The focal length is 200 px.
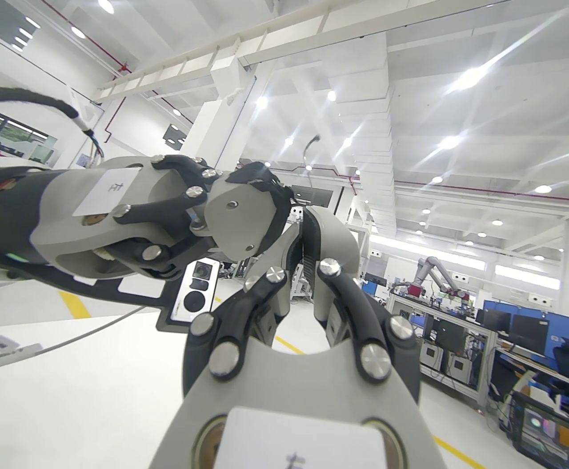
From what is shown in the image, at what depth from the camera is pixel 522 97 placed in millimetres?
2554

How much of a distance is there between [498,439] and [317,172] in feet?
17.30

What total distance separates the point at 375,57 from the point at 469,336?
3242 mm

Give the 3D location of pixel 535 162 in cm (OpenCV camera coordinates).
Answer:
(404.9, -98.3, 341.9)

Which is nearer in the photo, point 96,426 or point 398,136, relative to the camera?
point 96,426

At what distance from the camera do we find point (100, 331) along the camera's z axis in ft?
1.41

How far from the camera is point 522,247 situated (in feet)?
16.40

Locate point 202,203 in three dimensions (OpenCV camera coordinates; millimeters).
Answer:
(-65, -11, 128)

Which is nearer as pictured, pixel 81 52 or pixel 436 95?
pixel 436 95

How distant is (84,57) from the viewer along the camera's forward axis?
14.969ft

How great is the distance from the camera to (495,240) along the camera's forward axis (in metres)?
5.31

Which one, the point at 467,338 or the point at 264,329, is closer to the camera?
the point at 264,329

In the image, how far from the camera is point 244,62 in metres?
2.60

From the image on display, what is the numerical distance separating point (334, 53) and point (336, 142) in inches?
80.84

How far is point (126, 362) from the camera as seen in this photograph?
15.01 inches

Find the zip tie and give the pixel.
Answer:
(316, 139)

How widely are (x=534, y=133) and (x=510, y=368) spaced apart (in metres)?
3.28

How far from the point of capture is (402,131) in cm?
368.3
